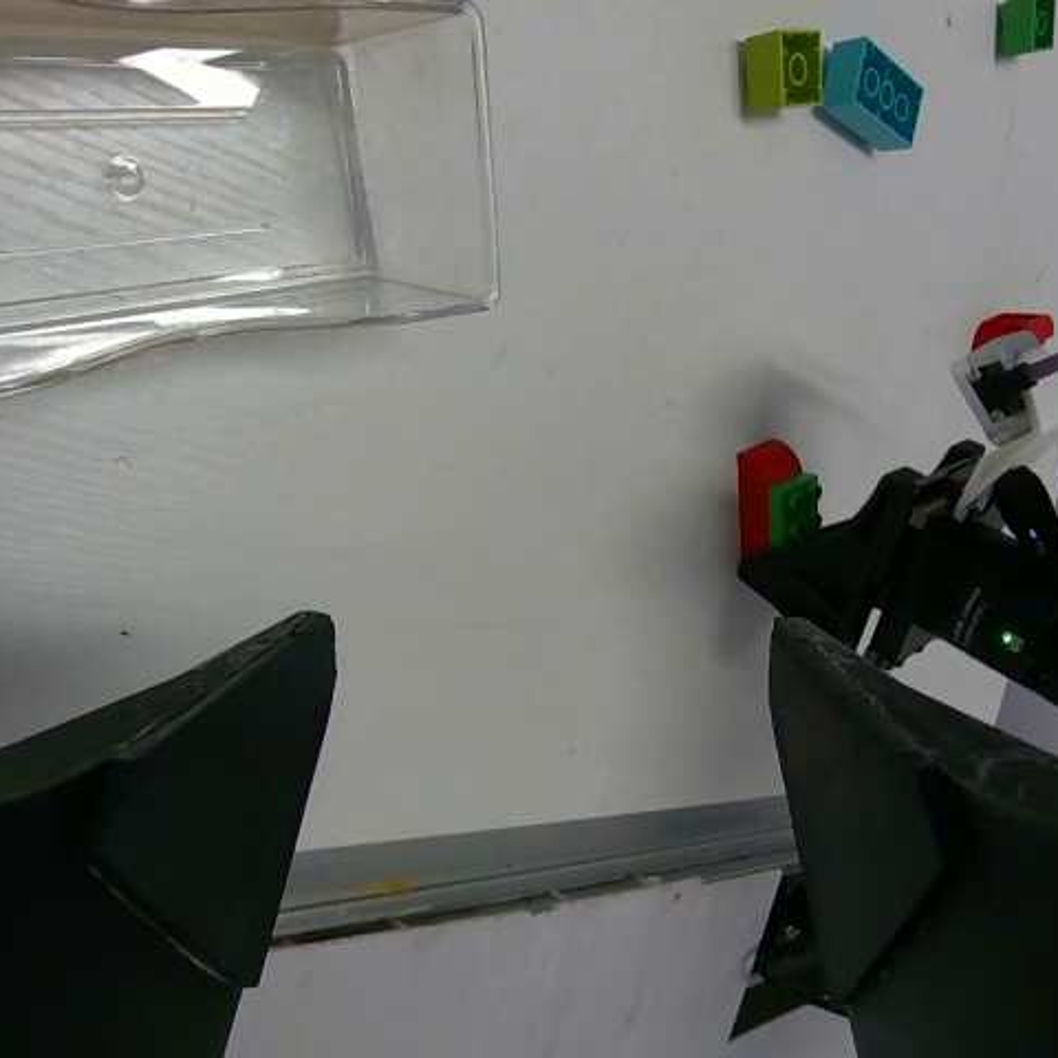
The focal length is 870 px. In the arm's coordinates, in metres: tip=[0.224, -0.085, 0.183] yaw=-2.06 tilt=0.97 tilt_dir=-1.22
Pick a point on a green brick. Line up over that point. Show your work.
Green brick: at (779, 60)
Going straight down, the gripper lands at: (182, 501)
Offset right in the image ~ 0.259 m
Offset up in the image ~ 0.171 m
Image right, in the arm's axes = (cos(yaw), sin(yaw)) = (cos(-2.06), sin(-2.06)) = (-0.470, -0.883)
Image up, in the arm's axes = (-sin(yaw), cos(yaw)) = (0.883, -0.470)
Move = offset right * image right + offset up * image up = 0.259 * (-0.470, -0.883) + 0.171 * (0.883, -0.470) = (0.029, -0.309) m
Goal = tip + move = (0.224, -0.085) + (0.029, -0.309) = (0.253, -0.394) m
Distance to move = sqrt(0.029**2 + (-0.309)**2) = 0.310 m
Lined up already (within 0.02 m)? 0.310 >= 0.02, so no
